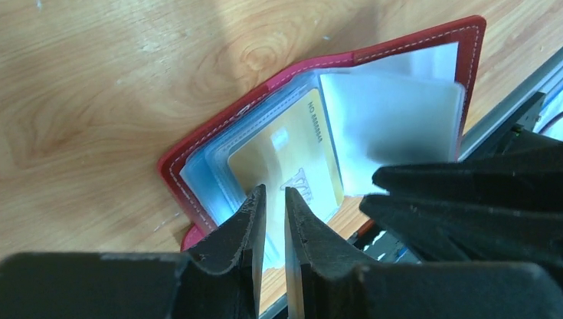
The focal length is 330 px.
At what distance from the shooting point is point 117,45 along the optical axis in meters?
0.10

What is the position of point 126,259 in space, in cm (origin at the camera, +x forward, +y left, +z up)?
(3.3, 1.6, -1.0)

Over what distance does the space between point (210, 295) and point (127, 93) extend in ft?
0.30

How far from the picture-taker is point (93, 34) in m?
0.10

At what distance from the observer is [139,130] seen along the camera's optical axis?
0.388 feet

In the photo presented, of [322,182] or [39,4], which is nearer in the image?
[39,4]

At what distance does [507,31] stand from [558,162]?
8.39 inches

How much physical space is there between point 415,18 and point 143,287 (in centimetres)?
21.2

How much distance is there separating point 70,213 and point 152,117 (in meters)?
0.04

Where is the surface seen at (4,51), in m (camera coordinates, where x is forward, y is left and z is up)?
(0.086, 0.074, 0.029)

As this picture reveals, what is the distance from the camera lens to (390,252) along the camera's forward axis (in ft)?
1.10

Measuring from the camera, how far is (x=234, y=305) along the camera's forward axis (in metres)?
0.05

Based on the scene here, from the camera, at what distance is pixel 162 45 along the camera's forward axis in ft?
0.36

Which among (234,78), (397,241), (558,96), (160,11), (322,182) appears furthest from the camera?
(558,96)

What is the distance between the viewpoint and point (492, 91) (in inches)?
12.87

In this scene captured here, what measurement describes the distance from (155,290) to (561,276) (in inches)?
5.60

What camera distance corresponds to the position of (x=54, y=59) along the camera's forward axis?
9.4 cm

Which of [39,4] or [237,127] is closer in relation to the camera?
[39,4]

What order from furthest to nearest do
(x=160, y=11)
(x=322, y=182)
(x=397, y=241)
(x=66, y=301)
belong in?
(x=397, y=241), (x=322, y=182), (x=160, y=11), (x=66, y=301)

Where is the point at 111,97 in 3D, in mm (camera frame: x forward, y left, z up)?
(108, 56, 20)

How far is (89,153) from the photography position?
0.363 feet

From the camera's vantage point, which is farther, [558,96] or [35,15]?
[558,96]

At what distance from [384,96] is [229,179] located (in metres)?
0.08
